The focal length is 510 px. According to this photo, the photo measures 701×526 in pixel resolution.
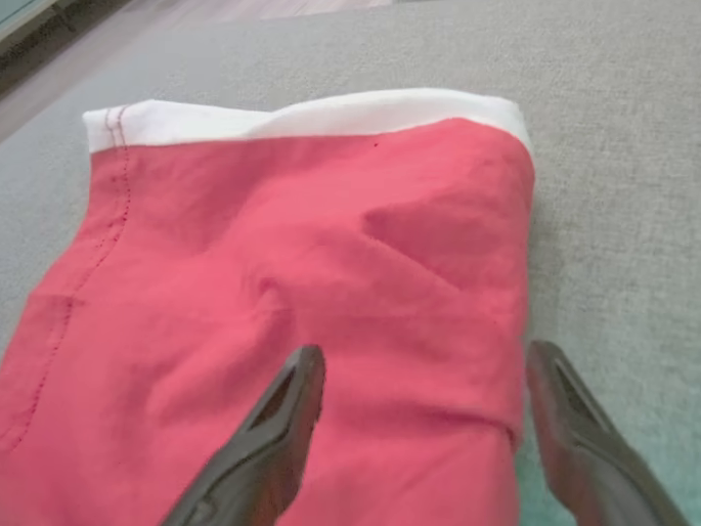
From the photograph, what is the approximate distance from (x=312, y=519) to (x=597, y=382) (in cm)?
7.5

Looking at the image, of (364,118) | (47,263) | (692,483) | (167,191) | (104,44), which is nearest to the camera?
(692,483)

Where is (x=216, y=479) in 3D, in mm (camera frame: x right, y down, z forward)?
(-20, 32, 76)

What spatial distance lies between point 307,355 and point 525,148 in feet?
0.276

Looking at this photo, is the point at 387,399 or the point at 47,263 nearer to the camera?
the point at 387,399

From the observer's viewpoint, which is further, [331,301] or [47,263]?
[47,263]

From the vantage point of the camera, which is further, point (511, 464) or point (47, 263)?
point (47, 263)

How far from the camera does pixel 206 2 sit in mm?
1880

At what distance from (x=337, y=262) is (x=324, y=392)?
1.18 inches

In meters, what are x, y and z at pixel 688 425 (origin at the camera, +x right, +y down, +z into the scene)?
(0.076, 0.036, 0.102)

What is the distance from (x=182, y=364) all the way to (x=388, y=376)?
6.0 centimetres

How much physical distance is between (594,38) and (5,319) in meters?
0.296

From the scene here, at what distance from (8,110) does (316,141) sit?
2020 millimetres

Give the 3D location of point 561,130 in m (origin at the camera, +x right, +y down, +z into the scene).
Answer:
(0.078, -0.049, 0.185)

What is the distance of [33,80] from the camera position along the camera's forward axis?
194.1 cm

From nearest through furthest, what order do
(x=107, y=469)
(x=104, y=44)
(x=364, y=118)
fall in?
(x=107, y=469), (x=364, y=118), (x=104, y=44)

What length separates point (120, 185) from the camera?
0.189 meters

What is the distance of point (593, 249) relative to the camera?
0.470ft

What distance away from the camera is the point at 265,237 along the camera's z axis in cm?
13.9

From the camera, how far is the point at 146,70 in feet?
1.393

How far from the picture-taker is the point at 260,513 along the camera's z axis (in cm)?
7.4

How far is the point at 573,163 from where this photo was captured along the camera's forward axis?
0.171 m

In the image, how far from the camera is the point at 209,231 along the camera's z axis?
0.565 ft
